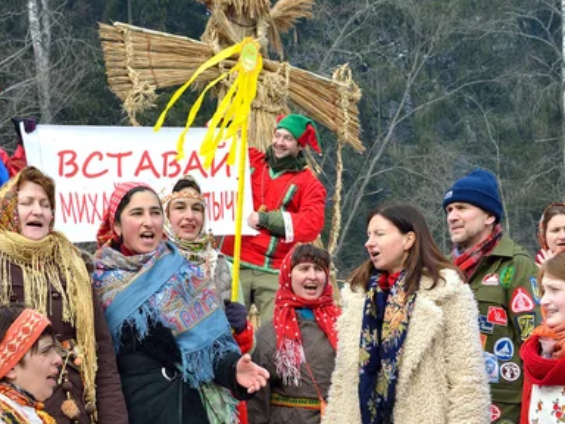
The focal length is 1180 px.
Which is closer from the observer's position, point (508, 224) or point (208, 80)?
point (208, 80)

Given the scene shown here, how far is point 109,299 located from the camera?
454cm

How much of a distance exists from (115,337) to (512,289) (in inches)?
62.4

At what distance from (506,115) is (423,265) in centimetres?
1948

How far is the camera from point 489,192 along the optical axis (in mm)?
4859

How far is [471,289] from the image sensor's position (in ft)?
15.7

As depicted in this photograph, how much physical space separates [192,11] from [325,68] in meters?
3.11

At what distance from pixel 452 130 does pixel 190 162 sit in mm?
17605

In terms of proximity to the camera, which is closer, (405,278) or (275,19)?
(405,278)

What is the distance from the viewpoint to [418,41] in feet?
78.8

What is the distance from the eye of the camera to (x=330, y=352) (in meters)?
5.49

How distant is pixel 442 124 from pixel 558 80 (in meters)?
2.92

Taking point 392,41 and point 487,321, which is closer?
point 487,321

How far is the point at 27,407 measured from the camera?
3.52m

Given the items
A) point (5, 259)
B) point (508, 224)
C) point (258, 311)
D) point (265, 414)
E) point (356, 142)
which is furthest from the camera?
point (508, 224)

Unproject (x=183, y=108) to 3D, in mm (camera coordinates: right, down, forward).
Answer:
(-1801, -1881, 21445)

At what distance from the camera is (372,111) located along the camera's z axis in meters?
24.0

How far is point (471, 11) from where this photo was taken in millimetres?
24014

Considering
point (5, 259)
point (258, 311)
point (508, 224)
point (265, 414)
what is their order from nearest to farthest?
1. point (5, 259)
2. point (265, 414)
3. point (258, 311)
4. point (508, 224)

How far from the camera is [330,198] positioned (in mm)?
21015

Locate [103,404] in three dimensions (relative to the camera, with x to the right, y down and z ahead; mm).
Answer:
(-651, 699, 4312)

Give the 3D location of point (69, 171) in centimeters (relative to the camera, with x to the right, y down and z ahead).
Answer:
(-122, -23, 677)

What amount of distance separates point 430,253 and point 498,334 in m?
0.52
